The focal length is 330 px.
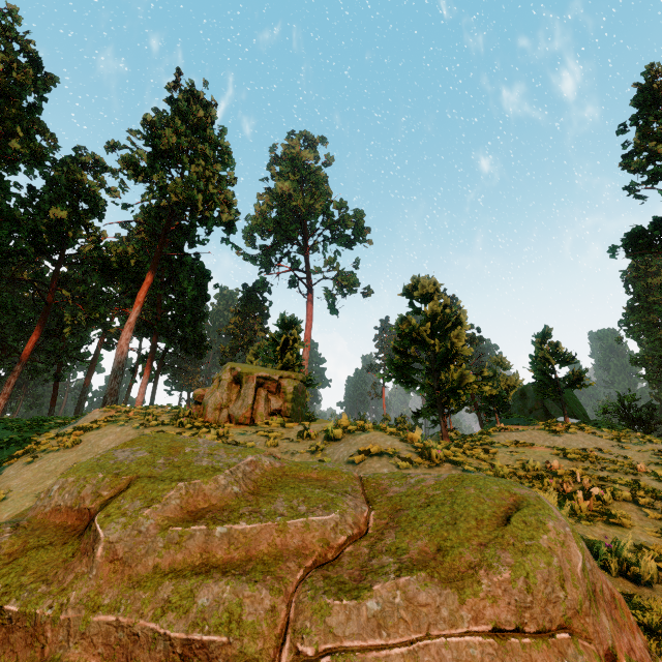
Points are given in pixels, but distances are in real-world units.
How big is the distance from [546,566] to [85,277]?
59.9m

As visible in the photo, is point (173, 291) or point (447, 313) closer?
point (447, 313)

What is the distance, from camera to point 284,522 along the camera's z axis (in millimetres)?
2613

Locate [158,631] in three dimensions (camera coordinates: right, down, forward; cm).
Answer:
(-106, 185, 204)

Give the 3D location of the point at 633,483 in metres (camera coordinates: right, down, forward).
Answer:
(8.94, 4.51, 9.78)

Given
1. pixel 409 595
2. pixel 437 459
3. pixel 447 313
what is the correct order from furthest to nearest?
1. pixel 447 313
2. pixel 437 459
3. pixel 409 595

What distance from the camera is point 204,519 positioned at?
2.63 meters

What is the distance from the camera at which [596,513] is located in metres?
7.83

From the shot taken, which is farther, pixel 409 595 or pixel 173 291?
pixel 173 291

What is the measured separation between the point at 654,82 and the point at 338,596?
34590 millimetres

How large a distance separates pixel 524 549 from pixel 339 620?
1.38 m

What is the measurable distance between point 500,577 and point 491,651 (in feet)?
1.27

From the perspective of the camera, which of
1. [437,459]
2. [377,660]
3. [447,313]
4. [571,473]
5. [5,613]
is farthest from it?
[447,313]

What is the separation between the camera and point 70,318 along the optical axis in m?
27.3

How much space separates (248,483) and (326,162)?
74.7 metres

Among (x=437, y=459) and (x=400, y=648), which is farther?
(x=437, y=459)

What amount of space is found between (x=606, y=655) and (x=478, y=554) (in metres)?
0.97

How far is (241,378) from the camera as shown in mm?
13664

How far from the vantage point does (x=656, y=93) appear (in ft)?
70.5

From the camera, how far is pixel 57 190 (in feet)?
97.2

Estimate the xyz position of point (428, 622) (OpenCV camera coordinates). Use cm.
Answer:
(58, 172, 196)

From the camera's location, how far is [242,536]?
251cm

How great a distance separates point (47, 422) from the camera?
15.8 meters
